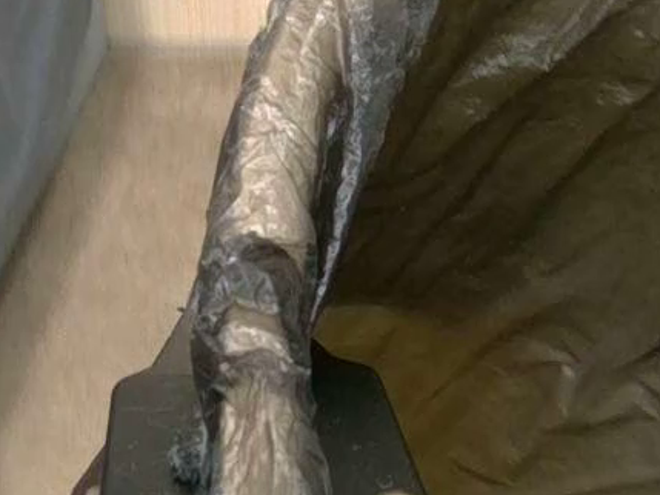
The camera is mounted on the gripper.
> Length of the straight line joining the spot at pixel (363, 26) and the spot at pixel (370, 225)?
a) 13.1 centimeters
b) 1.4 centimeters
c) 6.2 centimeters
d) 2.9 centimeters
c)
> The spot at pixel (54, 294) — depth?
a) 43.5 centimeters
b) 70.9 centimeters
b)
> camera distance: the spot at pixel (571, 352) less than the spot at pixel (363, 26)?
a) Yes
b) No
b)
